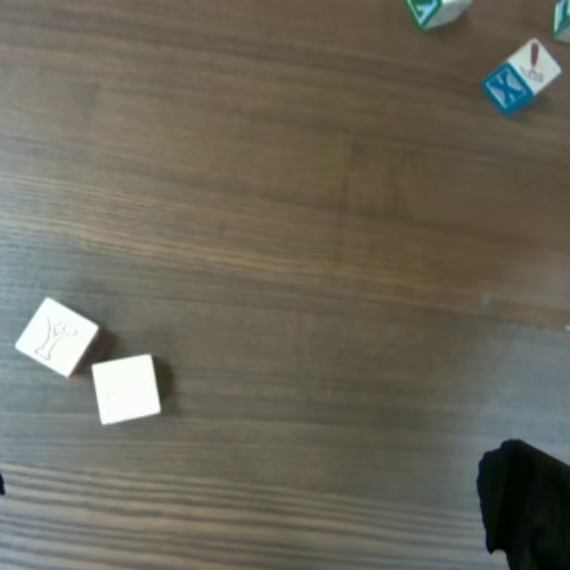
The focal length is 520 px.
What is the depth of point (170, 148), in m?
0.310
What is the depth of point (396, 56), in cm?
35.0
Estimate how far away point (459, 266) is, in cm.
33.6
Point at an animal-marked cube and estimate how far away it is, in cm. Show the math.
Location: (528, 72)
Endpoints: (507, 61), (535, 95)
Span in pixels = √((535 - 507)² + (95 - 61)²) = 44 px
True span ≈ 2.9 cm
Depth = focal length × true span / span in pixels = 520 × 2.9 / 44 = 34.3 cm
